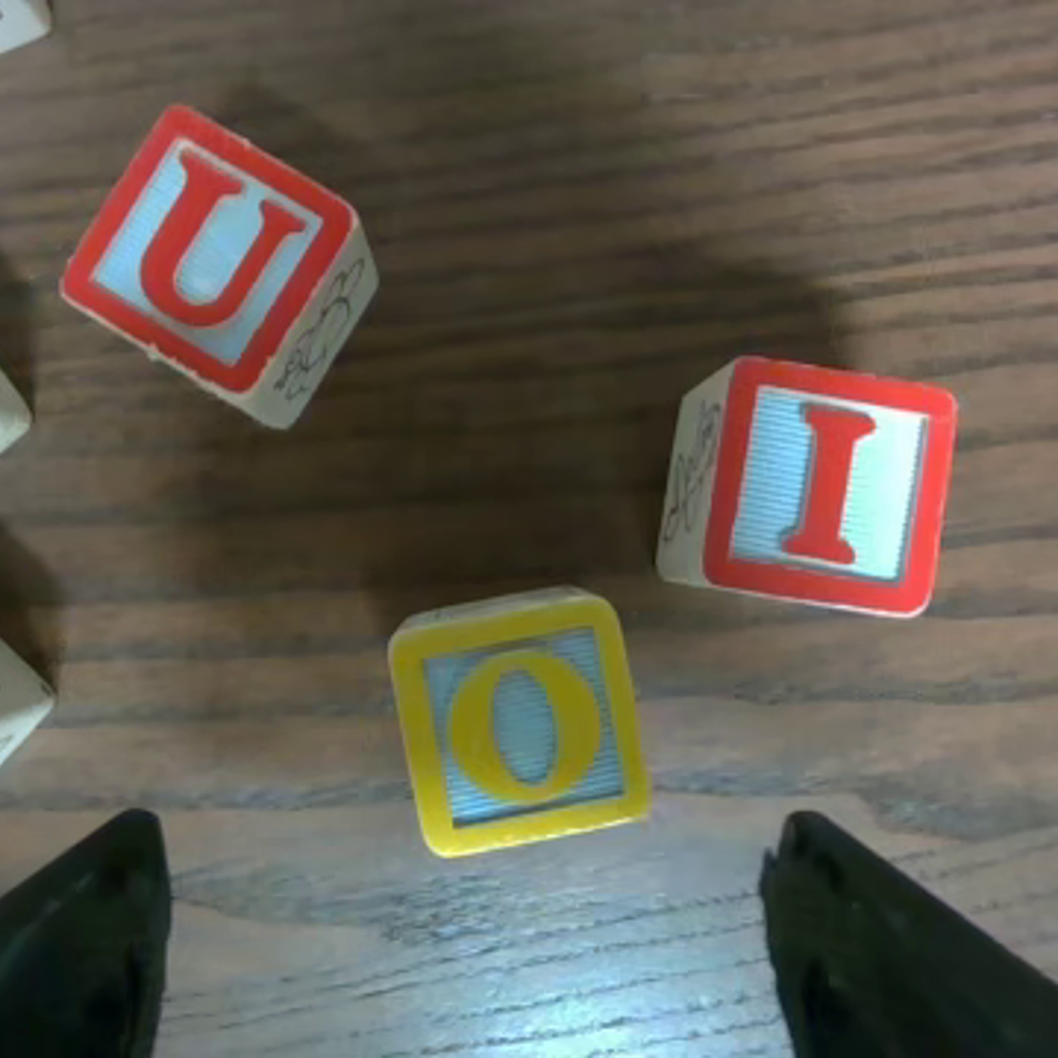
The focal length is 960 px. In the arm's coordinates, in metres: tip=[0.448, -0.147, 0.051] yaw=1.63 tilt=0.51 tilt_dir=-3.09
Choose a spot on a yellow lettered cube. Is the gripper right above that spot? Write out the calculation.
Yellow lettered cube: pixel (515, 689)
Where the gripper would land: (450, 807)
Offset right in the picture ≈ 0.008 m
Offset up in the picture ≈ 0.016 m
Picture right, in the arm's axes = (cos(yaw), sin(yaw)) = (cos(1.63), sin(1.63)) = (-0.059, 0.998)
Picture up, in the arm's axes = (-sin(yaw), cos(yaw)) = (-0.998, -0.059)
Move = offset right · picture right + offset up · picture up = 0.008 · (-0.059, 0.998) + 0.016 · (-0.998, -0.059) = (-0.016, 0.007) m
New position = tip + move = (0.448, -0.147) + (-0.016, 0.007) = (0.432, -0.140) m
Distance to move = √((-0.016)² + 0.007²) = 0.017 m
Lined up (within 0.02 m)? 0.017 < 0.02, so yes
